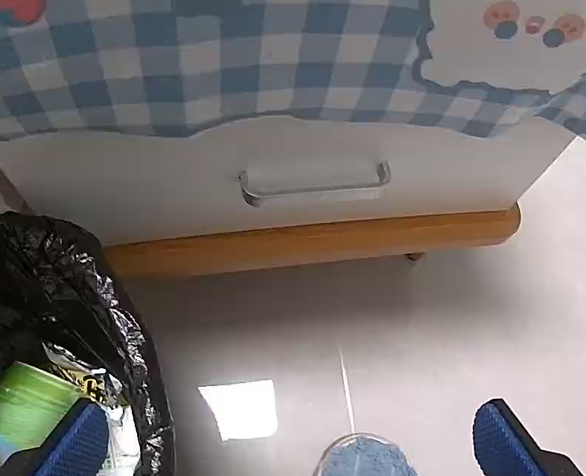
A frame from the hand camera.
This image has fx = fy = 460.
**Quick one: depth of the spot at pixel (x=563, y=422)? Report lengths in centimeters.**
~48.7 cm

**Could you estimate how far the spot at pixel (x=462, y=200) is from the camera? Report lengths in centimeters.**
~37.5 cm

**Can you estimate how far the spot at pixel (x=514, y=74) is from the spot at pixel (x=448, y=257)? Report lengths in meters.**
~0.411 m

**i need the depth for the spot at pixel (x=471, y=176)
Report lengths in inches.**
~13.3 in

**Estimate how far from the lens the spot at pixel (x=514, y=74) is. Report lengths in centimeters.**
~18.3 cm

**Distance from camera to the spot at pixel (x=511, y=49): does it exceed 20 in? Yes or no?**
No

